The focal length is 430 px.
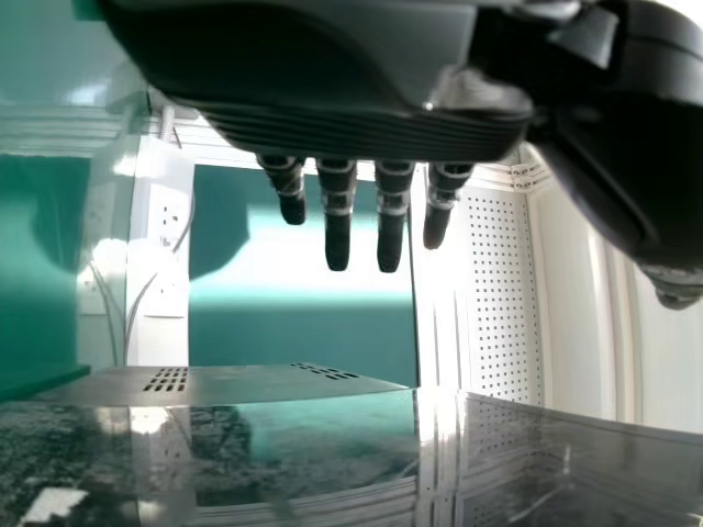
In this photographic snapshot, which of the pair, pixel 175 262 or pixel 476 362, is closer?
pixel 175 262

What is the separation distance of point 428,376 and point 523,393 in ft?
0.75

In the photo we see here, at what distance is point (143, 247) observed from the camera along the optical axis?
0.46 meters

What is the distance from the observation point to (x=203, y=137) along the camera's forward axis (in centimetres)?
58.3

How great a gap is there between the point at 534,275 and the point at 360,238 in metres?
0.39

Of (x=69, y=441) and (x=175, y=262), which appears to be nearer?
(x=69, y=441)

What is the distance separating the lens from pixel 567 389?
0.77m

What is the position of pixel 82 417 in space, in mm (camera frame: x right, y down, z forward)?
(-107, 64, 139)

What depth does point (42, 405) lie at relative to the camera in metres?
0.15

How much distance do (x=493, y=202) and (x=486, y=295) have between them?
18.0cm

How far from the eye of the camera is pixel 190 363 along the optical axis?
531 millimetres

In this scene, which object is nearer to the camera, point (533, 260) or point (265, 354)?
point (265, 354)

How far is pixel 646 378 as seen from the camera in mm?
642

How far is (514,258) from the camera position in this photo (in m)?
0.81

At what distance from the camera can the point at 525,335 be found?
2.636 ft

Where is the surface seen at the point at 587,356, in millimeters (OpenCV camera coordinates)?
(412, 194, 724)

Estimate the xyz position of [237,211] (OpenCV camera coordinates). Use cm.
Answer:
(-17.5, -5.6, 59.7)

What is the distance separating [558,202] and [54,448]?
0.83 meters

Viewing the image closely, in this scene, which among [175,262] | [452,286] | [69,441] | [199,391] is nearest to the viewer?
[69,441]

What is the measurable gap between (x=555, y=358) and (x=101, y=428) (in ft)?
2.73

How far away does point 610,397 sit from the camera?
0.66 meters

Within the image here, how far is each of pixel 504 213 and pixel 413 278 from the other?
0.814 feet

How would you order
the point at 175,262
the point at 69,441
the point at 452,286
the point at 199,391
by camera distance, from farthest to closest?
1. the point at 452,286
2. the point at 175,262
3. the point at 199,391
4. the point at 69,441
